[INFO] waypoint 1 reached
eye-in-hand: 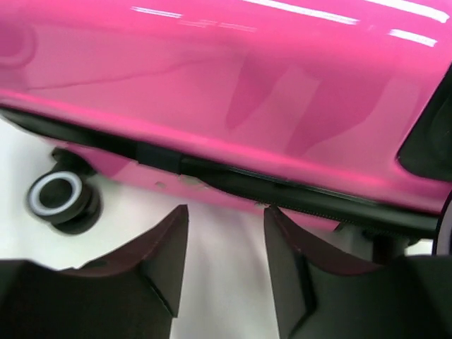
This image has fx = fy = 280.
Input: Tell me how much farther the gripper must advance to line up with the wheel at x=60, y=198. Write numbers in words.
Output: eight centimetres
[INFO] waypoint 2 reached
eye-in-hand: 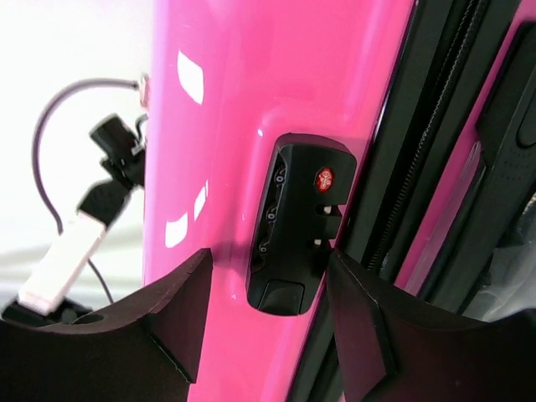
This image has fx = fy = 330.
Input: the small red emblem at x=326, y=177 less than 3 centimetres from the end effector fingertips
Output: nope
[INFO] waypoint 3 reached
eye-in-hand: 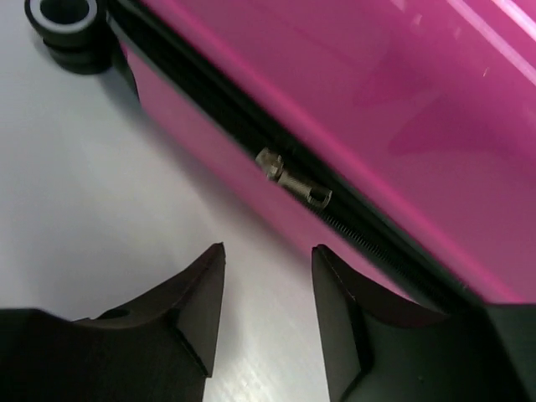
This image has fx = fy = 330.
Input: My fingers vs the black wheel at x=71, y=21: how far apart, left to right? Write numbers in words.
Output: fifteen centimetres left
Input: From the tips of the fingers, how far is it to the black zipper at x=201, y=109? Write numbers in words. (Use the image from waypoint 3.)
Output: nine centimetres
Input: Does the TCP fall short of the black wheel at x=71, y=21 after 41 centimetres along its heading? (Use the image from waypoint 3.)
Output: nope
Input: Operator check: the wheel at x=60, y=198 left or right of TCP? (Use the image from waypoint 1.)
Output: left
